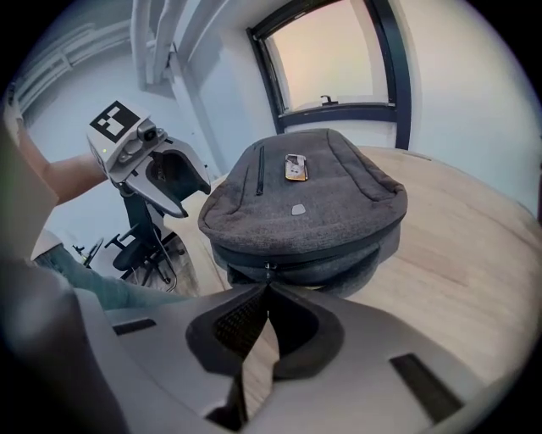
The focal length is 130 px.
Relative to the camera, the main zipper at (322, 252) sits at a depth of 11.1 centimetres.
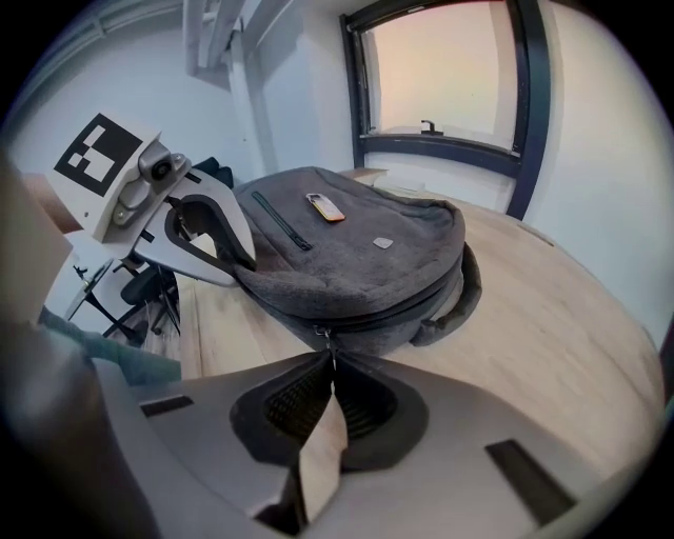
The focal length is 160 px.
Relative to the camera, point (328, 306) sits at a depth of 11.1 centimetres.
